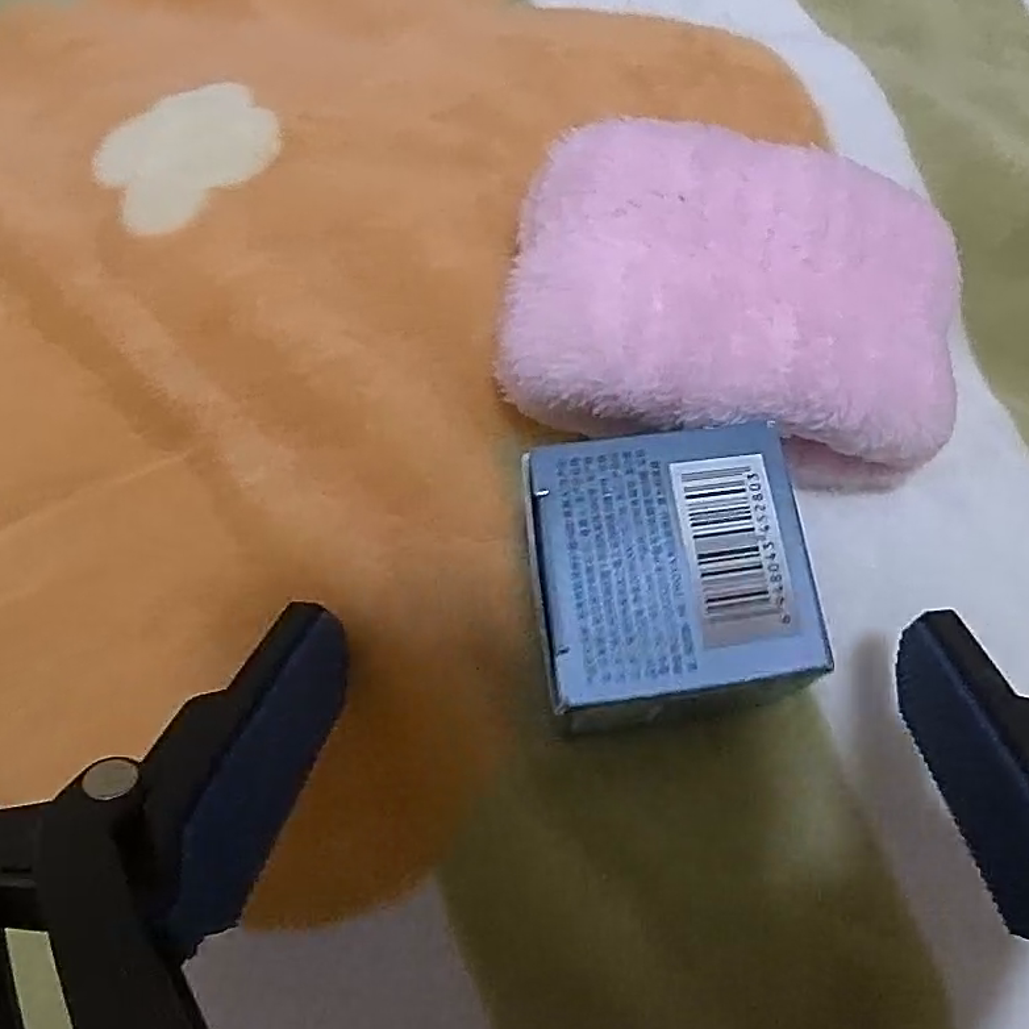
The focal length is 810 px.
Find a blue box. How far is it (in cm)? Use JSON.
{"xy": [677, 579], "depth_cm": 10.4}
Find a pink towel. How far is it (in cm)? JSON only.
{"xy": [730, 300], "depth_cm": 12.2}
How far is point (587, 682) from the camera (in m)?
0.10
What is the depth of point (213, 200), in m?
0.14
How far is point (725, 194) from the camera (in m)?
0.13
